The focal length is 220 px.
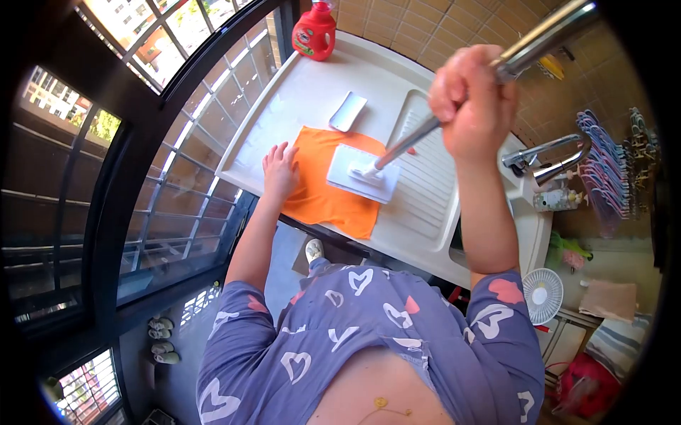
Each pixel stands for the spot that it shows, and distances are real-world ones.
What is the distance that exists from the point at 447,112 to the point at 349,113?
45.0 cm

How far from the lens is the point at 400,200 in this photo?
59.9 cm

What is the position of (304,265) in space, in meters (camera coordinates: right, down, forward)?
(-0.197, 0.290, 1.318)

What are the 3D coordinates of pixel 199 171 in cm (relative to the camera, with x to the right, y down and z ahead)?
(-110.4, -37.9, 149.4)

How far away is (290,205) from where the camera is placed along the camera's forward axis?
54.9 centimetres

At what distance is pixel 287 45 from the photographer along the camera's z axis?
0.655 metres

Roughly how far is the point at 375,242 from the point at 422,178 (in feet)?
0.807

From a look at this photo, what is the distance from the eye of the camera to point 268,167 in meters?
0.493

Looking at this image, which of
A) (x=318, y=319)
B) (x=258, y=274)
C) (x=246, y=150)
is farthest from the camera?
(x=246, y=150)

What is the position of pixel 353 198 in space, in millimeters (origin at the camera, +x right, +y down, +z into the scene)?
(47, -52, 576)

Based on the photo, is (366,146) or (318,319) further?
(366,146)

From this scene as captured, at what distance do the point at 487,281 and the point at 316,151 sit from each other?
485 millimetres

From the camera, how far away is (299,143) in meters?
0.548

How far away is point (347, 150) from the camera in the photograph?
47.9 cm

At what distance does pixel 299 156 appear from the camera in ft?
1.790

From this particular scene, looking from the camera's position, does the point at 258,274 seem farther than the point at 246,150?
No

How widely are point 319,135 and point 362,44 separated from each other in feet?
1.237

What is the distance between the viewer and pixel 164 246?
90.0 cm

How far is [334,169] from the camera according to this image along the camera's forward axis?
0.481 metres

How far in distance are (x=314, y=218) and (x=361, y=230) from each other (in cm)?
12.3

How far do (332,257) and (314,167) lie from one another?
1039 millimetres

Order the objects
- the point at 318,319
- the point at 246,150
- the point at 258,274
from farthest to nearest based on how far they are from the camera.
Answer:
1. the point at 246,150
2. the point at 258,274
3. the point at 318,319
